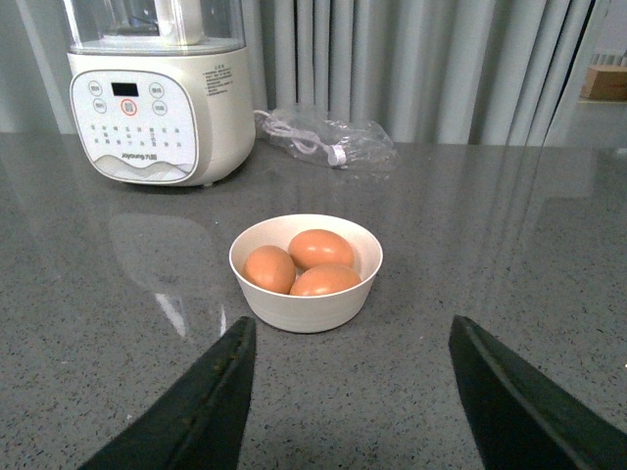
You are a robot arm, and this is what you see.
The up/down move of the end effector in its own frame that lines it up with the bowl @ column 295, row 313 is 10.8 cm down.
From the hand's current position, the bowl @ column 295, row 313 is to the left.
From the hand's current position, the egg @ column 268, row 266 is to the left.
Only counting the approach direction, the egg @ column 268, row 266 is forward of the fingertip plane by 17.0 cm.
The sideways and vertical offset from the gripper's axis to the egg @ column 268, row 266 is 4.3 cm left and 9.6 cm down.
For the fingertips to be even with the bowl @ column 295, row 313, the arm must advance 13.1 cm.
